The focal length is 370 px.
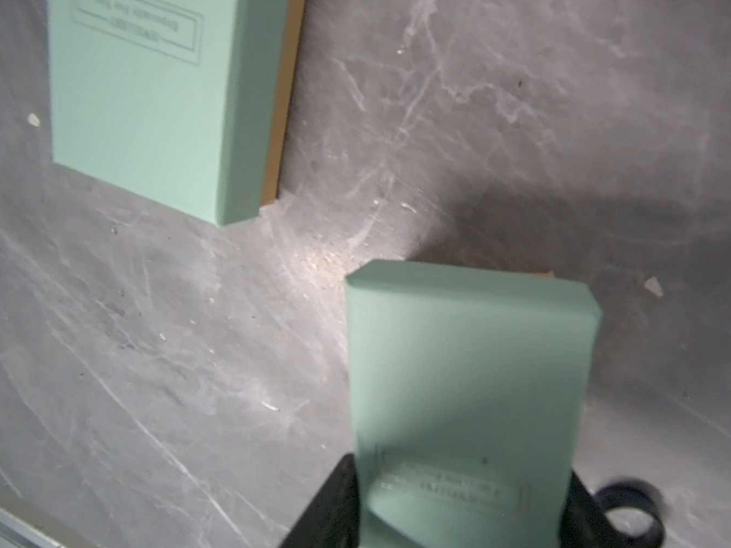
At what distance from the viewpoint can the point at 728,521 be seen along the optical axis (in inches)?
3.86

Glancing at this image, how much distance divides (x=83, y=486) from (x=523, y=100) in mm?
250

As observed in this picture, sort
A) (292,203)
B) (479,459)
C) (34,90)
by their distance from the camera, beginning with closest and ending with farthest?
1. (479,459)
2. (292,203)
3. (34,90)

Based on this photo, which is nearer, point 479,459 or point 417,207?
point 479,459

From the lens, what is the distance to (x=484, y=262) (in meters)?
0.11

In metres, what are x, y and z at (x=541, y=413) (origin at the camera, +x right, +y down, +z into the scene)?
(0.035, 0.025, 0.067)

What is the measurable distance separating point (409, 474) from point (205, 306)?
0.10 m

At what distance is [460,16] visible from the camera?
0.09m

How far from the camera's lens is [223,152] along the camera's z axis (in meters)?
0.10

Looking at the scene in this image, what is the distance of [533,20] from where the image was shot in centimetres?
8.6

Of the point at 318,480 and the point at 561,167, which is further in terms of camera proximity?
the point at 318,480

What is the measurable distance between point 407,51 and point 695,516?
162 mm

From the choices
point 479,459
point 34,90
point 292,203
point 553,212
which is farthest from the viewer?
point 34,90

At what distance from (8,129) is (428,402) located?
178 mm

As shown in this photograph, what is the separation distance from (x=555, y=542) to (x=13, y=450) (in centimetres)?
25.2

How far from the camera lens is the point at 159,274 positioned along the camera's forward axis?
0.15 metres

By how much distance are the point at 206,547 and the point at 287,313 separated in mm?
126

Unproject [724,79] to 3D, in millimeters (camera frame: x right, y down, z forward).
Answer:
(87, -44, 73)

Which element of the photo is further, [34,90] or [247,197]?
[34,90]

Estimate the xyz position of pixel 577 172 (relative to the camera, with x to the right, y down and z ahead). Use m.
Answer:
(0.058, -0.026, 0.091)

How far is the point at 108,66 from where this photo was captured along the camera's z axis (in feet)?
0.33

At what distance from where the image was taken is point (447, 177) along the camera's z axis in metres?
0.10

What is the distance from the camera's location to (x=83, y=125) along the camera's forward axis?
10.9 cm
